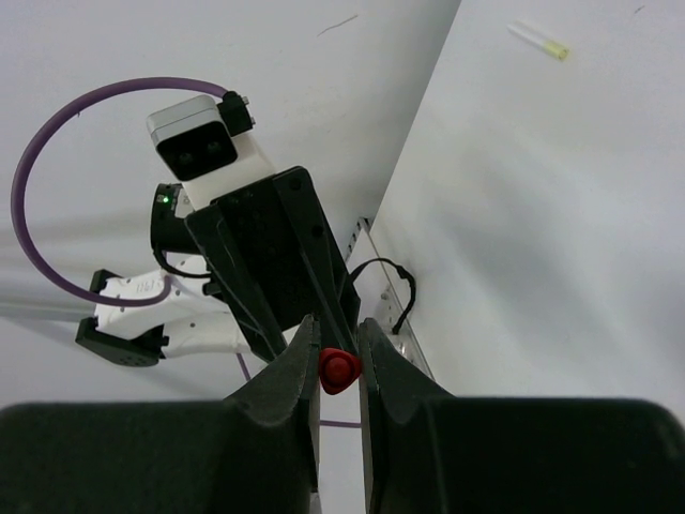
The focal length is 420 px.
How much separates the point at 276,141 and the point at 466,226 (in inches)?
17.11

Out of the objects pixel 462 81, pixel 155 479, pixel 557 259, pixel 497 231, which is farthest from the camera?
pixel 462 81

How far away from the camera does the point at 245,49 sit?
28.13 inches

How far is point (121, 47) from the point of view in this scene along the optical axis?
0.68 metres

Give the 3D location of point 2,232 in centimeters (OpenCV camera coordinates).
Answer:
(-68.9, -5.8, 82.5)

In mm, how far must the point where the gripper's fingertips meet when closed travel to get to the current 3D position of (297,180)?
138

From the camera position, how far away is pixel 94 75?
693 mm

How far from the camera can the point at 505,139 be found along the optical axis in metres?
0.51

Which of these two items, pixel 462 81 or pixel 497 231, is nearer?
pixel 497 231

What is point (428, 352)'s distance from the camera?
0.61 meters

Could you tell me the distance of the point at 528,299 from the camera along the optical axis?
443 millimetres

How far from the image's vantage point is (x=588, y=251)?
0.38 metres

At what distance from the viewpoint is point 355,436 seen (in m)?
0.79

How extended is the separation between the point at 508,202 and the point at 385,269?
1.033 feet

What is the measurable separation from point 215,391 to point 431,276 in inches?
33.38

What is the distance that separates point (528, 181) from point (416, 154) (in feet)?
0.96

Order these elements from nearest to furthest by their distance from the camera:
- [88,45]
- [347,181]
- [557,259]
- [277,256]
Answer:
1. [277,256]
2. [557,259]
3. [88,45]
4. [347,181]

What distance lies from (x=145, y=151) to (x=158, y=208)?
524mm

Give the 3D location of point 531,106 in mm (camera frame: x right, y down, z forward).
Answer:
(208, -179, 479)

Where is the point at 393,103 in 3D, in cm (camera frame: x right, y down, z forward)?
(8.4, -30.9, 81.6)

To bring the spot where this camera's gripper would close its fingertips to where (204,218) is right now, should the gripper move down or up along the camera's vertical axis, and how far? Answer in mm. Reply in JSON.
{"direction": "up", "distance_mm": 48}

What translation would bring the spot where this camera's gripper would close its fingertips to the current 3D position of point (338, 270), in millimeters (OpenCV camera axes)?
(-5, -16, 132)

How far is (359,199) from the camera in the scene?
0.93 meters

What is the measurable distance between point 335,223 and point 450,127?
0.39 metres

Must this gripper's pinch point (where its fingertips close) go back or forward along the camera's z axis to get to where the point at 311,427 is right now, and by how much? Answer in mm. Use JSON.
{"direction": "back", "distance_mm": 72}

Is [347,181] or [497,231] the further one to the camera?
[347,181]

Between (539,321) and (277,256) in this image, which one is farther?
(539,321)
